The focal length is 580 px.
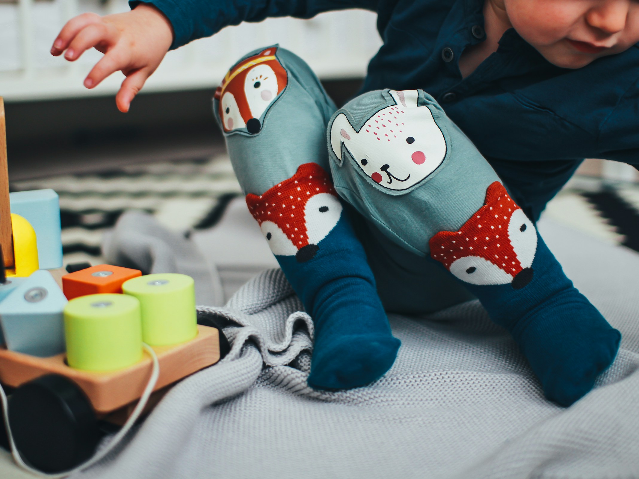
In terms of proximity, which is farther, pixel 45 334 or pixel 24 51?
pixel 24 51

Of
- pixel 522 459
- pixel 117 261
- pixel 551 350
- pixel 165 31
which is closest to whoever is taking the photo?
pixel 522 459

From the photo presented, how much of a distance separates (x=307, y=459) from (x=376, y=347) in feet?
0.33

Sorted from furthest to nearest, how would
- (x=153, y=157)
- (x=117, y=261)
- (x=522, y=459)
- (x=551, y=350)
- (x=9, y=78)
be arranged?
(x=153, y=157)
(x=9, y=78)
(x=117, y=261)
(x=551, y=350)
(x=522, y=459)

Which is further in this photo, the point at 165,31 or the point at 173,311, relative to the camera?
the point at 165,31

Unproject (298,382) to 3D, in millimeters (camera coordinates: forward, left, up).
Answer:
(504, 19, -125)

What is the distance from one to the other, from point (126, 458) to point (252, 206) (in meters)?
0.28

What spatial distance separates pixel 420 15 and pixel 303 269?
31 cm

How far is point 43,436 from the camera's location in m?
0.39

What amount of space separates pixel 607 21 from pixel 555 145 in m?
0.13

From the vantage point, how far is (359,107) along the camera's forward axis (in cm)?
54

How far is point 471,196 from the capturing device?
20.1 inches

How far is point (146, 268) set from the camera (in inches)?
30.6

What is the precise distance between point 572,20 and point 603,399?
0.98 feet

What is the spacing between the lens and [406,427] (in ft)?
1.53

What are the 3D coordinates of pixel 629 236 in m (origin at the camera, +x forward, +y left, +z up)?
(1.04, -0.55, 0.01)

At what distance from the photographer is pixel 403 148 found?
20.0 inches

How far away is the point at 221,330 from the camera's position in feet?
1.68

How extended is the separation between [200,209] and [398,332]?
719 mm

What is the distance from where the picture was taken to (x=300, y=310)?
608mm

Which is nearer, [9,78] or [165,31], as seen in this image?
[165,31]

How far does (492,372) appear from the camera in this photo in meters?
0.54

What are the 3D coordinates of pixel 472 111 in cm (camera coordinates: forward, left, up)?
(58, -15, 13)
